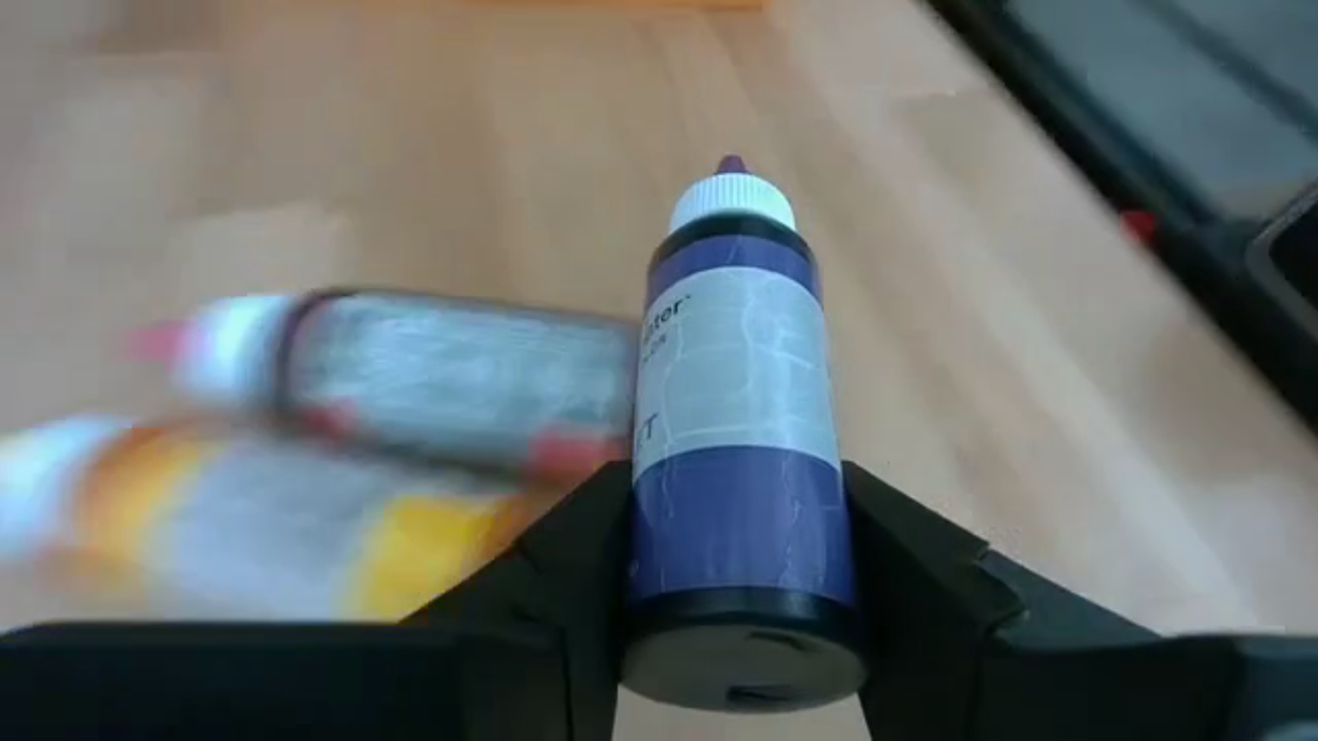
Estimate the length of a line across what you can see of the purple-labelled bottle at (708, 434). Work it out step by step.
True size ≈ 2.9 cm
Edge pixels: (635, 434), (835, 434)
Apparent size = 835 - 635 = 200 px
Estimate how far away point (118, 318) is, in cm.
18.2
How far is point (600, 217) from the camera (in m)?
0.208
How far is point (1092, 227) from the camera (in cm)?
21.1
